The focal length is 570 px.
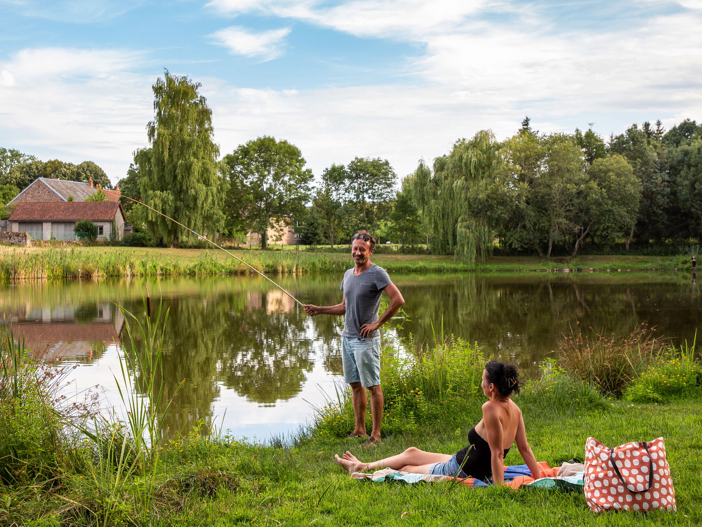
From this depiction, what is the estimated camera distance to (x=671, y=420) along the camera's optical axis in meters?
5.41

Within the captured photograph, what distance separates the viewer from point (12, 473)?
3.87 metres

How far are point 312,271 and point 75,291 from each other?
1621 centimetres

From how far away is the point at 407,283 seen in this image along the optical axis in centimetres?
2860

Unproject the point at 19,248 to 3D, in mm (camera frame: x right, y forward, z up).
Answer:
(-18017, 31327, 797)

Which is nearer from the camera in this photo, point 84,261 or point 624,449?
point 624,449

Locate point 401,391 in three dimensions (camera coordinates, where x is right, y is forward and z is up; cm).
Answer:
(58, 647, -146)

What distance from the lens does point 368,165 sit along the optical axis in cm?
6050

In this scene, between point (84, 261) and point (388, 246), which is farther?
point (388, 246)

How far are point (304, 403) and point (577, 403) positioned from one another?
141 inches

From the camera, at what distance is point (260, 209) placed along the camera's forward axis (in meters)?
52.4

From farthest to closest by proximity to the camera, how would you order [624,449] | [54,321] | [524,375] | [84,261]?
[84,261] → [54,321] → [524,375] → [624,449]

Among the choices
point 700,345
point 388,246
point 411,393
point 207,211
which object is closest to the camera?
point 411,393

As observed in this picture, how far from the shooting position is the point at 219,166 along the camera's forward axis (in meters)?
41.8

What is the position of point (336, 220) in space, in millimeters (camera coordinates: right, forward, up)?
(-1564, 61424, 4606)

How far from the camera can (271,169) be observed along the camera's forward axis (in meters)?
52.3

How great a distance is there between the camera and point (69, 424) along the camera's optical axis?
12.6 ft

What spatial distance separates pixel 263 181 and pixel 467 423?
1909 inches

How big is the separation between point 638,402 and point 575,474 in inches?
135

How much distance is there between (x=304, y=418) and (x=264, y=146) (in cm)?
4727

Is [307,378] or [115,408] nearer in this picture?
[115,408]

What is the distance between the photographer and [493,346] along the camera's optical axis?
37.4 feet

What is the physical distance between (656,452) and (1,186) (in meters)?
67.6
